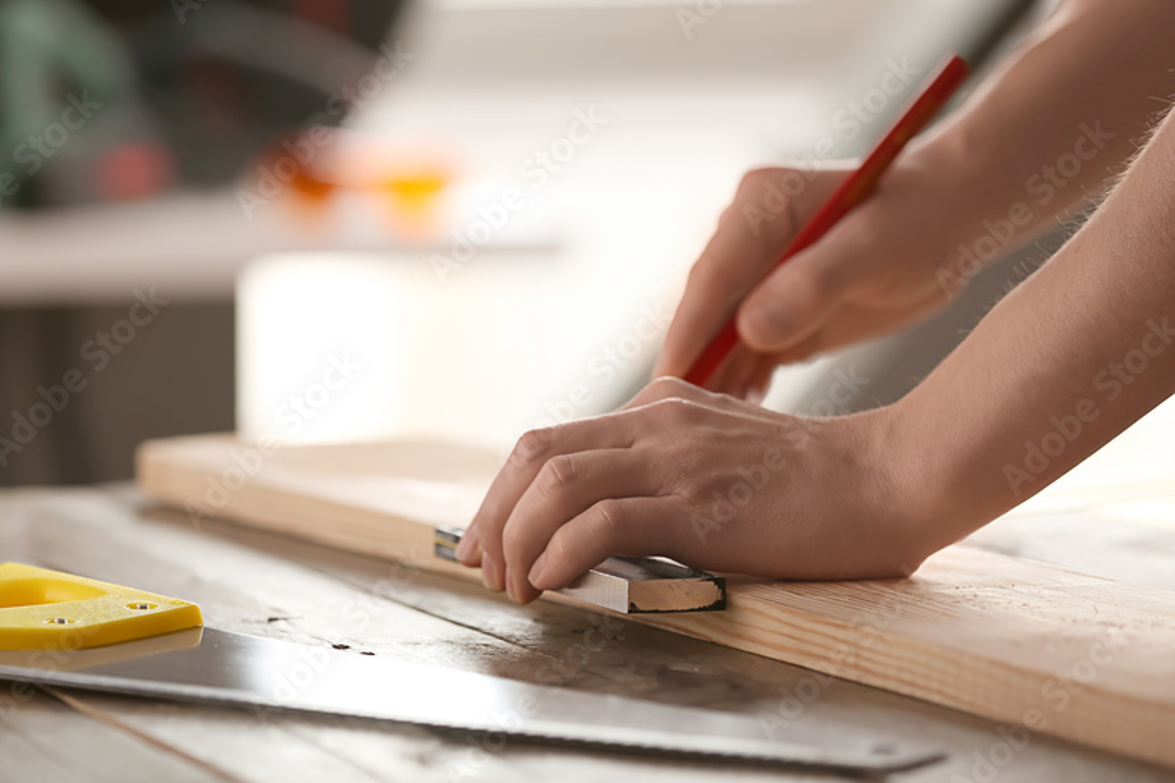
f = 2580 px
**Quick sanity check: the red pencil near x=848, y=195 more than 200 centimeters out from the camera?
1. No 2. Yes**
1. No

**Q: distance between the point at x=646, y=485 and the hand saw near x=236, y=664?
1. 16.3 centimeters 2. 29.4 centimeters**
1. 16.3 centimeters

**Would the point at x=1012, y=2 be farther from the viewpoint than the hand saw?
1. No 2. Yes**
2. Yes

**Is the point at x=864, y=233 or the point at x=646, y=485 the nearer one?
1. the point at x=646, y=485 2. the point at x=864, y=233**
1. the point at x=646, y=485

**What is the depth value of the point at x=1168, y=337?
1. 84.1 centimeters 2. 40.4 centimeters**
1. 84.1 centimeters

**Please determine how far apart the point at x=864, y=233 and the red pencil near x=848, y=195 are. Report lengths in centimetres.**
1.8 centimeters.

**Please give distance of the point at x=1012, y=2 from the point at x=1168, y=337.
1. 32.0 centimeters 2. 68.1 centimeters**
2. 68.1 centimeters

